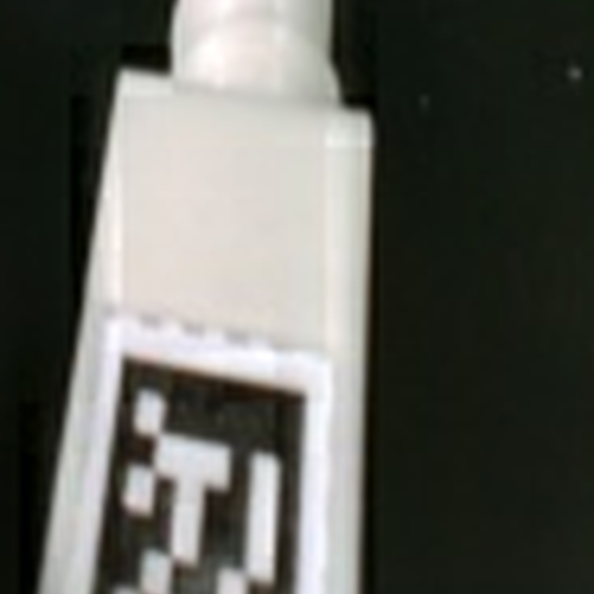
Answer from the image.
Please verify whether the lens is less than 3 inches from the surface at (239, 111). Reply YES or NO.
NO
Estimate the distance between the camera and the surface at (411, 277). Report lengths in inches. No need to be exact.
6 inches
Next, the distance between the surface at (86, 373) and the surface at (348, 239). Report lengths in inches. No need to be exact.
1 inch
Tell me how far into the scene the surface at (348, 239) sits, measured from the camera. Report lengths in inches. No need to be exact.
4 inches
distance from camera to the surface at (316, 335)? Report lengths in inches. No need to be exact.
4 inches
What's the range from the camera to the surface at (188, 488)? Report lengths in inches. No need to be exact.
4 inches
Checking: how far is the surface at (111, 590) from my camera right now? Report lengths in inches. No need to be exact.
4 inches
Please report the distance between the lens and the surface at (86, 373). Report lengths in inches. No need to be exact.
4 inches
